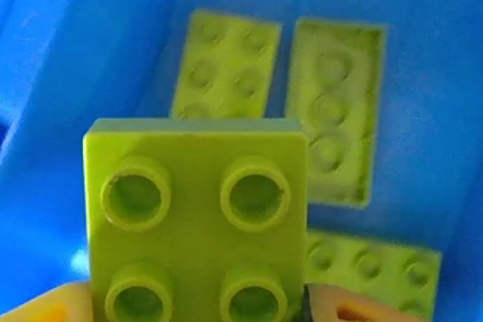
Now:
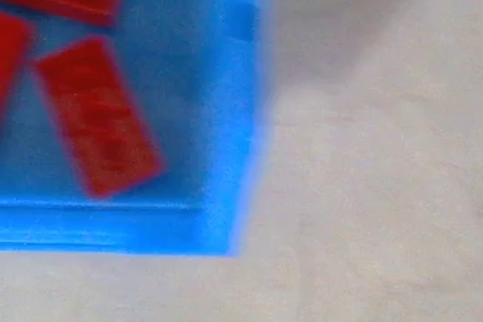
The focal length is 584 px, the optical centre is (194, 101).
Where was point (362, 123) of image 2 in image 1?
out of view
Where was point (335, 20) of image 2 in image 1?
out of view
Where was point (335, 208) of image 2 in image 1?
out of view
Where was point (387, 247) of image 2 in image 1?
out of view
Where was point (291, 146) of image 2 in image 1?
out of view
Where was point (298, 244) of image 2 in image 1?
out of view
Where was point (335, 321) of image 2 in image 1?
out of view
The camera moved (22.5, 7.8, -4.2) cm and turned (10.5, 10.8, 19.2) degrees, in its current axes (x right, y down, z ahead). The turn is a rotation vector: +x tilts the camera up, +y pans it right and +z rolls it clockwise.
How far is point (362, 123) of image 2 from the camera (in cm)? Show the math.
Match in image 1: out of view, so can't triangulate
Depth by eye ≈ 27.6 cm
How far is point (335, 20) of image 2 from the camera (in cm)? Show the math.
Match in image 1: out of view, so can't triangulate
Depth by eye ≈ 28.6 cm
